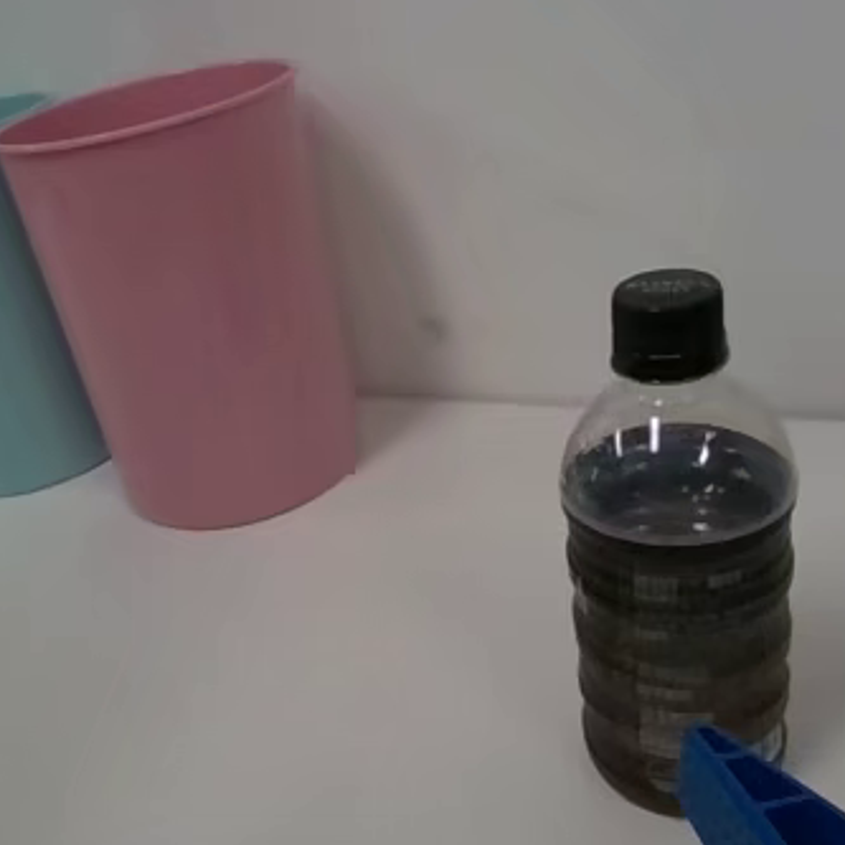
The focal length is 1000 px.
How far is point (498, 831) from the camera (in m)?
0.352
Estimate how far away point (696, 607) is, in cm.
29.2
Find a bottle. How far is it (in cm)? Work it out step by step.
Pixel: (676, 551)
Edge pixels: (568, 553), (790, 531)
Span in the image = √((790 − 568)² + (553 − 531)²) = 223 px
True span ≈ 6.4 cm
Depth = focal length × true span / span in the image = 1000 × 6.4 / 223 = 28.7 cm
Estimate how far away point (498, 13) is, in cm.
50.2
